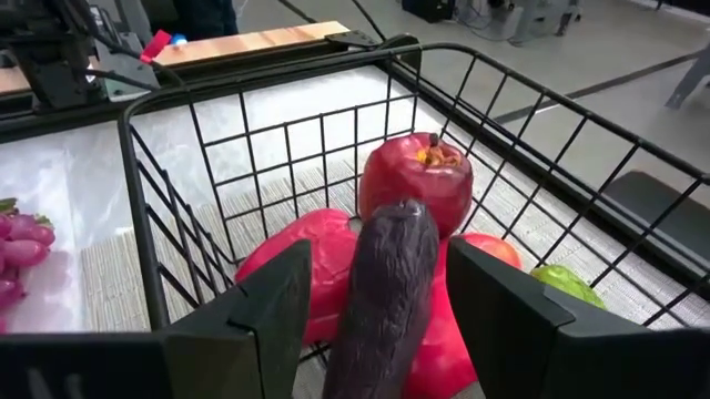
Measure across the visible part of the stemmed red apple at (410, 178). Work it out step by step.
True size: about 7.1 cm
Endpoints: (364, 166), (472, 195)
Size in pixels = sqrt((472 - 364)^2 + (195 - 166)^2) = 112 px
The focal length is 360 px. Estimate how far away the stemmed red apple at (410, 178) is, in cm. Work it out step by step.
Distance from the camera = focal length * true size / size in pixels = 360 * 7.1 / 112 = 22.8 cm
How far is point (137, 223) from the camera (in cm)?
12.1
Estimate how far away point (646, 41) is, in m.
3.13
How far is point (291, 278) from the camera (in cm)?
7.9
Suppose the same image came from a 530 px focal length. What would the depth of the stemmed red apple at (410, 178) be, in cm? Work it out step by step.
Distance from the camera = focal length * true size / size in pixels = 530 * 7.1 / 112 = 33.6 cm
